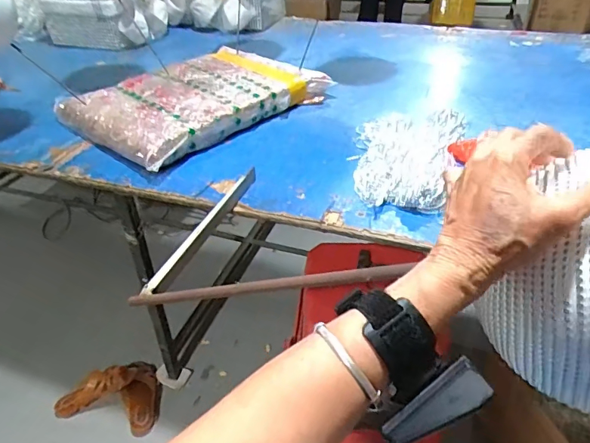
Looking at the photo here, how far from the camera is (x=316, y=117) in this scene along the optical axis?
1.105 metres

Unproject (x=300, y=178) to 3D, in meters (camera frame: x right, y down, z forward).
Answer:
(0.010, -0.081, 0.860)

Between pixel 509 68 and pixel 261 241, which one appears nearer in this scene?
pixel 509 68

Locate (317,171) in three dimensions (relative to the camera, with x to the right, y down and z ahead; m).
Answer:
(0.043, -0.096, 0.879)

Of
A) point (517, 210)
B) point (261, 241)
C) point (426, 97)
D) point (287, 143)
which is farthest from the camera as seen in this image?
point (261, 241)

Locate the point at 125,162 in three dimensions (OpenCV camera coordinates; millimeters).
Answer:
(-329, -115, 896)

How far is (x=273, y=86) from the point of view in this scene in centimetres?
107.4

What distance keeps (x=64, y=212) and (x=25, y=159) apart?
115.5 cm

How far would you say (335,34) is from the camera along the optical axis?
5.395ft

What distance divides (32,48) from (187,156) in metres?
1.124

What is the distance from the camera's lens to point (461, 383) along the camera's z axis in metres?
0.273

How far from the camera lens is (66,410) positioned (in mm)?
1270

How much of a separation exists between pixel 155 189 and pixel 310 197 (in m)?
0.283

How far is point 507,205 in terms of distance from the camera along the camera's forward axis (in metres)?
0.282

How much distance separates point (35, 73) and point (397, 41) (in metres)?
1.107

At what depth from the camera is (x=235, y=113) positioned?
3.238 feet

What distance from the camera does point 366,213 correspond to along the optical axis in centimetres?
75.6

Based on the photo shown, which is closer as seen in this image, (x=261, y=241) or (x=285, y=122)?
(x=285, y=122)

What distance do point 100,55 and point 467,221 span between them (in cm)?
154.3

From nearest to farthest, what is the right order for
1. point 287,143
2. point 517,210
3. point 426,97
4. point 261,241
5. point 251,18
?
point 517,210 → point 287,143 → point 426,97 → point 251,18 → point 261,241

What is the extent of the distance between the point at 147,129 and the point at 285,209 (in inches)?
13.26

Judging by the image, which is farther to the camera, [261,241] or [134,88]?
[261,241]

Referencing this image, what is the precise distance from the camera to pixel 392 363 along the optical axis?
275mm
